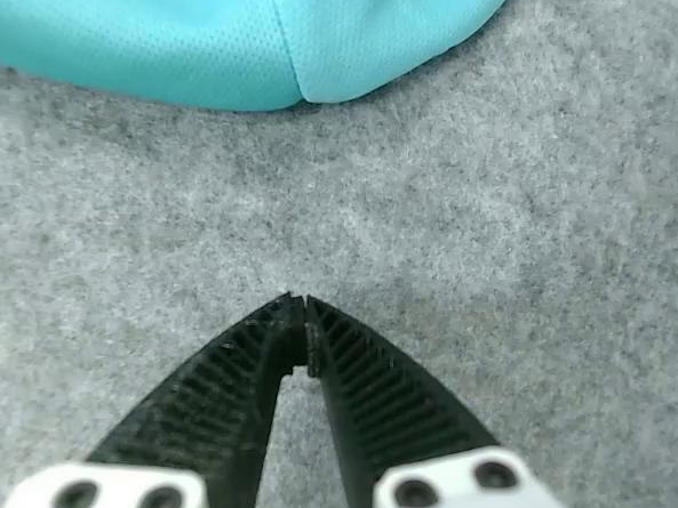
* **the surface at (1, 11) depth:** 0.10m
* **distance from camera to the surface at (484, 224):** 0.14m
* **the surface at (124, 104) ↔ the surface at (406, 290) distance:** 0.09m
* **the surface at (124, 104) distance to camera:** 0.14m
